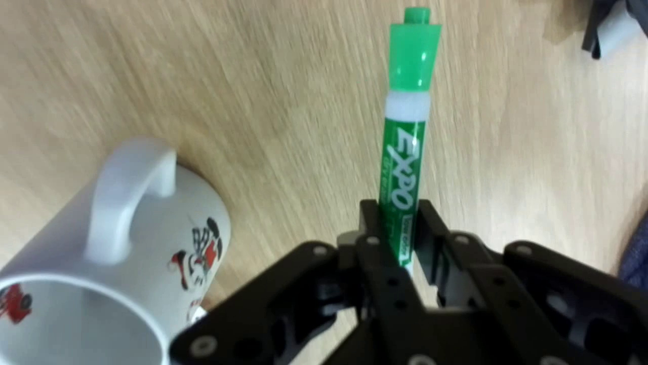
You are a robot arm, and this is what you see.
Between the green marker located at <408, 137> and the mug located at <152, 243>, the nearer to the camera turns out to be the green marker.
The direct distance between the mug located at <152, 243> and the spot at <599, 284> works out to 6.6 in.
The spot at <91, 326> appears at a camera distance of 8.3 in.
In camera coordinates, the spot at <599, 284> has a depth of 4.0 in.
The spot at <12, 99> lies at roughly 8.5 in from the camera.
